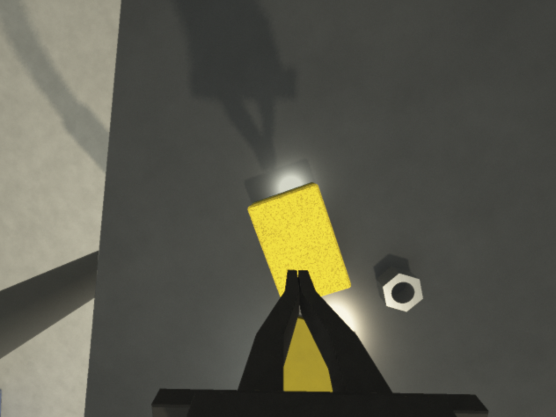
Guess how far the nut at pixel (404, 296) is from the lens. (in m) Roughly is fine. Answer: Around 0.27 m
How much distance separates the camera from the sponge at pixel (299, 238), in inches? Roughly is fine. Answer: Around 10 in
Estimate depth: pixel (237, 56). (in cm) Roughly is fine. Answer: Around 25 cm
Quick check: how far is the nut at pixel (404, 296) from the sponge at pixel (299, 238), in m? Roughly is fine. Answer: Around 0.14 m
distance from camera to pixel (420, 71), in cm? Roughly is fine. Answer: Around 25 cm
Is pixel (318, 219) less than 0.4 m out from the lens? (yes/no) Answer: Yes
